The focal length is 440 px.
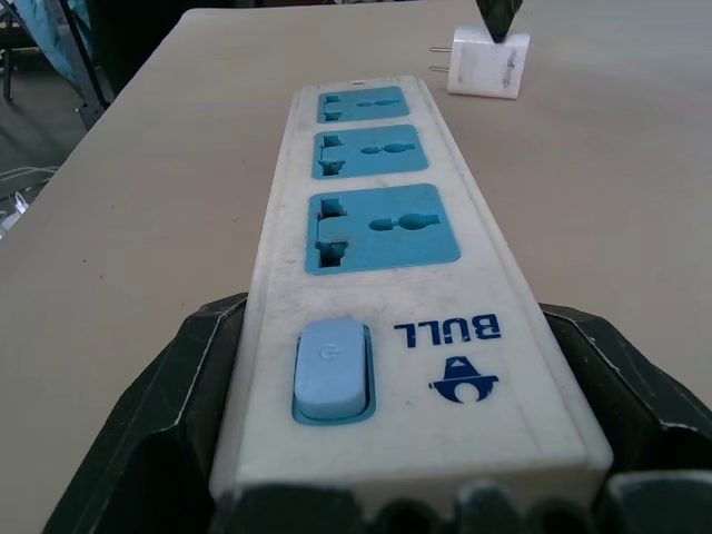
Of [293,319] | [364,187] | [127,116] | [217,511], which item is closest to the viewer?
[217,511]

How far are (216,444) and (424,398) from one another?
1.26 inches

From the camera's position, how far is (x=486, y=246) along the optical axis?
0.305ft

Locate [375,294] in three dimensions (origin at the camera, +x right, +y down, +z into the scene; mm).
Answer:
(5, 5, 84)

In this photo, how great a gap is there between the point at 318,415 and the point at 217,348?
2.1 centimetres

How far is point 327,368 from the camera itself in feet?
0.219

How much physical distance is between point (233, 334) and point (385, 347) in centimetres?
2.8

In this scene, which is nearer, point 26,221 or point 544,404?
point 544,404

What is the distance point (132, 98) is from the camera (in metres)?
0.279

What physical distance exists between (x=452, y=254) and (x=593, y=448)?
0.143ft

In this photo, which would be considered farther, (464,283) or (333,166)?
(333,166)

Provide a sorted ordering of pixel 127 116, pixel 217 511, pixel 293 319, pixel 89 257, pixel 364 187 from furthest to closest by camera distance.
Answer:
pixel 127 116
pixel 89 257
pixel 364 187
pixel 293 319
pixel 217 511

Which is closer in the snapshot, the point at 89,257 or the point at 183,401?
the point at 183,401

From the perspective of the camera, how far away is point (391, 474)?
6.0 centimetres

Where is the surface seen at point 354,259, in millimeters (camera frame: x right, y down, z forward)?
(1, -1, 93)

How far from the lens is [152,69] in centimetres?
32.5

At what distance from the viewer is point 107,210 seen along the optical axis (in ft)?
0.587

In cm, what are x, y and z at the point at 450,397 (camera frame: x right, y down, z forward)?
(1.5, 2.0, 6.6)

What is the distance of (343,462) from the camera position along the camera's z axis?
2.39 inches

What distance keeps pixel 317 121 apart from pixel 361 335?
0.338 feet

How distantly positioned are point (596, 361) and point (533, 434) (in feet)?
0.055

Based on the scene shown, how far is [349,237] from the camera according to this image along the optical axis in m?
0.099

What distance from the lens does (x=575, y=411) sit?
0.063 metres
